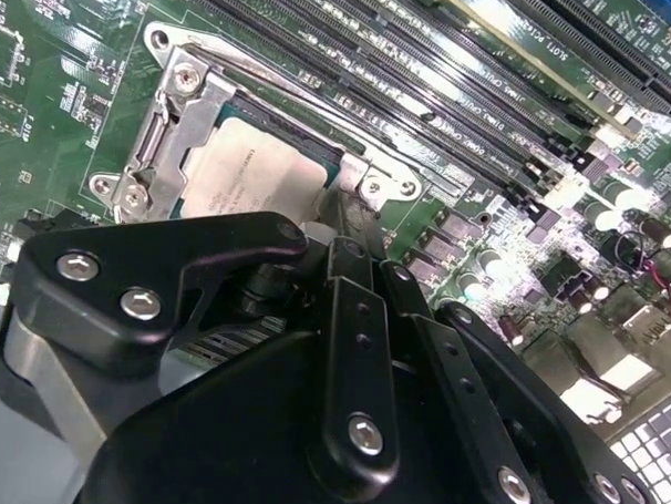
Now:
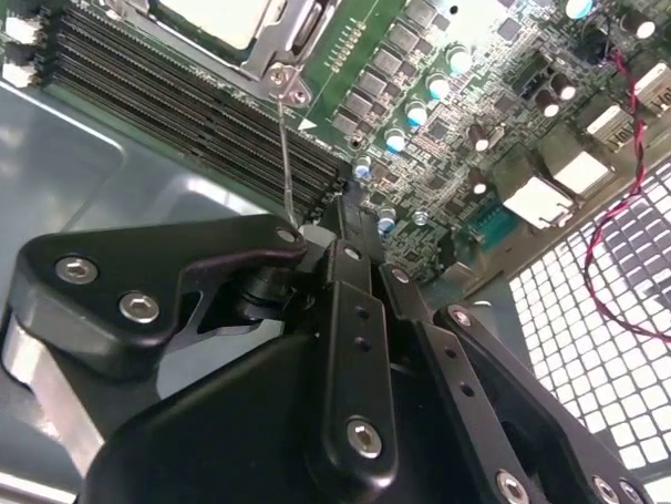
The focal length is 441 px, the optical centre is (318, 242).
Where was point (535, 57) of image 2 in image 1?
[562, 256]
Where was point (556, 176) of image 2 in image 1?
[602, 376]
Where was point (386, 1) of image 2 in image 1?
[418, 213]
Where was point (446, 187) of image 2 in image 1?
hidden
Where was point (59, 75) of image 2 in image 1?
hidden
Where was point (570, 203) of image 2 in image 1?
[617, 399]
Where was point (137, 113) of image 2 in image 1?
hidden
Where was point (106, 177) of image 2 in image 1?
hidden
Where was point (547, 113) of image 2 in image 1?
[582, 310]
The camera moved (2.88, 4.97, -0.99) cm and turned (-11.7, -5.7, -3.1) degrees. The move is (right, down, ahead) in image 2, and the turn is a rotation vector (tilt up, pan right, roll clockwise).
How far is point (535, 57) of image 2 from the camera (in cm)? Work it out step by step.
Same point in image 1: (562, 256)
Lens distortion: small
With the camera's turn undone = (562, 256) rotated by (11.7, 5.7, 3.1) degrees = (628, 179)
Disparity in y = 179 - 57 = 122 px
Pixels from centre = 179 - 242 = -63 px
Depth = (focal length * move down - pixels from centre * move ahead) / disparity = (441 * 4.97 - (-63) * (-0.99)) / 122 = (2191.77 - 62.37) / 122 = 2129.4 / 122 = 17.5 cm
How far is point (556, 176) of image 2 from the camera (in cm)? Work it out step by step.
Same point in image 1: (602, 376)
Lens distortion: small
With the camera's turn undone = (602, 376) rotated by (11.7, 5.7, 3.1) degrees = (648, 305)
Disparity in y = 305 - 176 = 129 px
Pixels from centre = 305 - 242 = 63 px
Depth = (focal length * move down - pixels from centre * move ahead) / disparity = (441 * 4.97 - 63 * (-0.99)) / 129 = (2191.77 - (-62.37)) / 129 = 2254.14 / 129 = 17.5 cm
